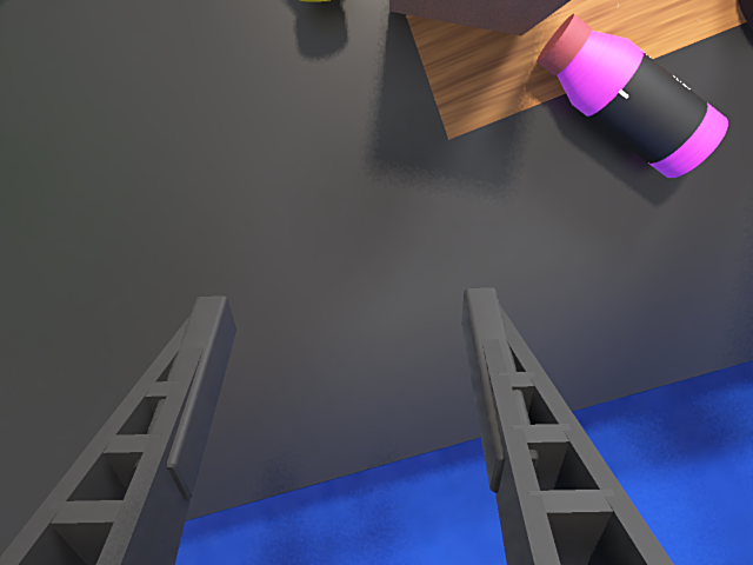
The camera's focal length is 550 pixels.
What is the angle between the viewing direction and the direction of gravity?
15°
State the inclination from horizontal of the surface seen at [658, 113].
10°
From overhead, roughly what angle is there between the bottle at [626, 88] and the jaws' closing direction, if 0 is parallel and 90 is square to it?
37°
